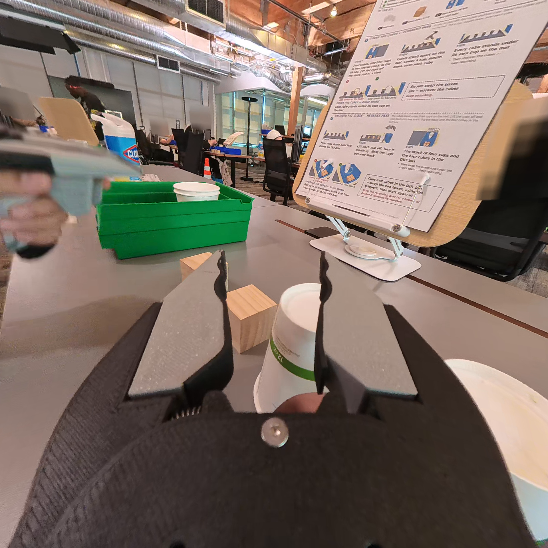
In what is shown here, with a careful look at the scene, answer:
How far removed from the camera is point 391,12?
42.6 cm

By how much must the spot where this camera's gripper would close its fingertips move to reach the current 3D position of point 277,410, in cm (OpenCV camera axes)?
(0.3, 12.2, 2.8)

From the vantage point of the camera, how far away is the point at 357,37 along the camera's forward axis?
4878mm

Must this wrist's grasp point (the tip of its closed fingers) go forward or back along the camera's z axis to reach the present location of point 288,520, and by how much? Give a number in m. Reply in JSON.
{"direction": "back", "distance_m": 0.114}

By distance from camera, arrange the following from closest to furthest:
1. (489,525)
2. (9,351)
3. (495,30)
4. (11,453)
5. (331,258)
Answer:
(489,525) → (331,258) → (11,453) → (9,351) → (495,30)

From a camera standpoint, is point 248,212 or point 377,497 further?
point 248,212

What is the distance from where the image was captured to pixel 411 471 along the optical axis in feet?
0.145

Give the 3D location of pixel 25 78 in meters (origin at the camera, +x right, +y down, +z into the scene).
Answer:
(-5.383, -4.228, 4.975)

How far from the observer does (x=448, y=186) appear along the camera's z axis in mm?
341

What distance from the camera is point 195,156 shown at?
2.161 meters

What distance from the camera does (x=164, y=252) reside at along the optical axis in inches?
18.04

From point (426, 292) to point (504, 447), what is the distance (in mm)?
367

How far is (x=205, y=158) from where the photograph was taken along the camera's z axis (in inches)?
134.97

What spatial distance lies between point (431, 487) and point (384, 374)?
26 millimetres

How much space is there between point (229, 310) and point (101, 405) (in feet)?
0.638

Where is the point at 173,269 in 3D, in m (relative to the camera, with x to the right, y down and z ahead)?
(-0.178, -0.008, 0.409)

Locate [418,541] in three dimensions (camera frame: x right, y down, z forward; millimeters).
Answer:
(23, 43, 37)

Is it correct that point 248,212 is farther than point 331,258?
Yes

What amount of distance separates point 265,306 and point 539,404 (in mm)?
205

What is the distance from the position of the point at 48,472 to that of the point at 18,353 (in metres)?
0.287

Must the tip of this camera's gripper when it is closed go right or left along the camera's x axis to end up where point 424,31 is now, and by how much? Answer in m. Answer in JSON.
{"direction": "right", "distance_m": 0.253}

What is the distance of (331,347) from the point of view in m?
0.074

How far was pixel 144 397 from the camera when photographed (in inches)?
2.37

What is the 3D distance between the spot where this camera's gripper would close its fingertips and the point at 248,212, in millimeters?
388

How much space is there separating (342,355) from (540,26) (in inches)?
20.48

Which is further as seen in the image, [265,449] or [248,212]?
[248,212]

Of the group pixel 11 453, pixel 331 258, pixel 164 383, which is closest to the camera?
pixel 164 383
